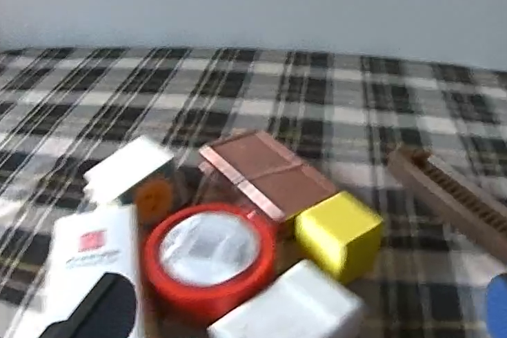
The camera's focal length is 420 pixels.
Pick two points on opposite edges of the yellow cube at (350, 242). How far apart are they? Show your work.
Real span ≈ 4.0 cm
Edges: (308, 207), (374, 262)
Span in the image = sqrt((374 - 308)^2 + (262 - 207)^2) = 86 px
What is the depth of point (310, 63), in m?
0.382
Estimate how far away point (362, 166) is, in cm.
26.1
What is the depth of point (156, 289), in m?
0.155
